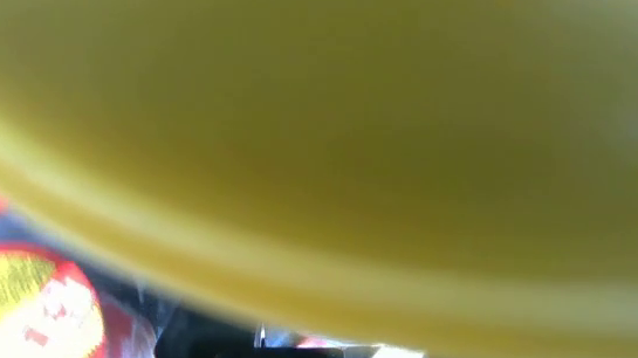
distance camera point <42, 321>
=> Looks like 0.140 m.
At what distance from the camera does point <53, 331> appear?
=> Estimated at 0.139 m.
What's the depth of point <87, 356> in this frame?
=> Depth: 0.138 m.
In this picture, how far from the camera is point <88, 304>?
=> It's roughly 0.144 m from the lens.
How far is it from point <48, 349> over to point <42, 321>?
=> I'd say 0.011 m.
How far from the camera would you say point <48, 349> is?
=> 0.137 m, roughly.
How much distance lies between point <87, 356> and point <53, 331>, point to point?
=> Straight line: 0.016 m.
